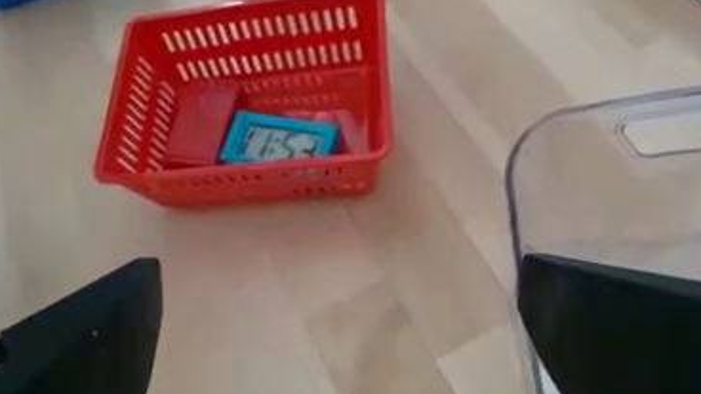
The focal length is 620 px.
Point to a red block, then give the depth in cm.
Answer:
(193, 128), 36.6 cm

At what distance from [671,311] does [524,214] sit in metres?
0.148

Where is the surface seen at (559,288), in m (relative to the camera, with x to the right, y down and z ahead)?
(0.031, 0.014, 0.098)

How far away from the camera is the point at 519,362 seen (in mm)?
294

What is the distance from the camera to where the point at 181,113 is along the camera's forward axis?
37.4 cm

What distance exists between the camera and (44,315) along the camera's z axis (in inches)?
3.10

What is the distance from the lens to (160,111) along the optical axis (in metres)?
0.366

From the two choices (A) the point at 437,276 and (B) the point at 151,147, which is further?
(B) the point at 151,147

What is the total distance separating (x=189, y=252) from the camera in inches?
13.49

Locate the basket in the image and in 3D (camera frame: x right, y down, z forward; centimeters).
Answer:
(248, 96), at (-6.5, -6.3, 38.3)

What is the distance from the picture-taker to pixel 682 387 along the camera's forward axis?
75mm

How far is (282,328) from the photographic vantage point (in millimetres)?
315

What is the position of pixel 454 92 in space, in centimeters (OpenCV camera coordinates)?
(5.9, -6.1, 36.7)

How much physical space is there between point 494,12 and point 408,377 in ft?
0.751

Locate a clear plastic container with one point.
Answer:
(692,202)

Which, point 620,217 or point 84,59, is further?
point 84,59

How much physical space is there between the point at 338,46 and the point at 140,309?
301 mm

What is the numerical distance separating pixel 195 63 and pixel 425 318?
208mm

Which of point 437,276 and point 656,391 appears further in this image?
point 437,276

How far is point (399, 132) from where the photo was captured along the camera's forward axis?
0.360 meters
